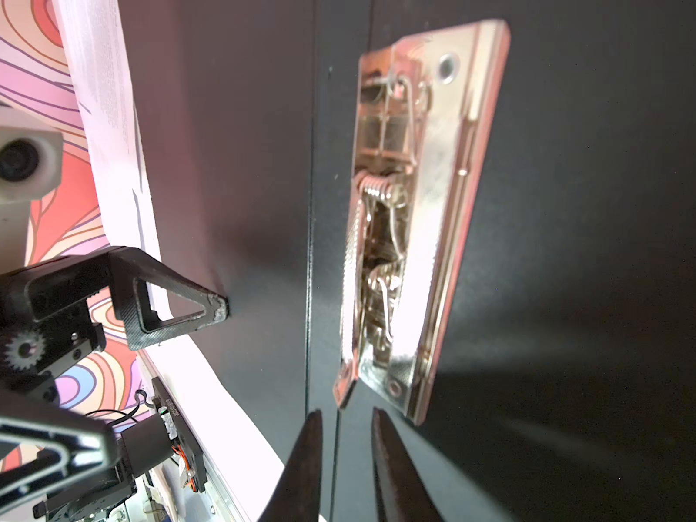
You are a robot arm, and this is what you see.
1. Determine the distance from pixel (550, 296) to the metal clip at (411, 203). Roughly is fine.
4 cm
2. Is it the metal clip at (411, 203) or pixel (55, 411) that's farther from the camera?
pixel (55, 411)
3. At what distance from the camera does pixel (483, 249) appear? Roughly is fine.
7 cm
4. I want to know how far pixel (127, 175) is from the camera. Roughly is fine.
32 cm
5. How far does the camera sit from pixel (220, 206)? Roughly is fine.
16 cm
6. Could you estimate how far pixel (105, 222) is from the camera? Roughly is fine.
54 cm
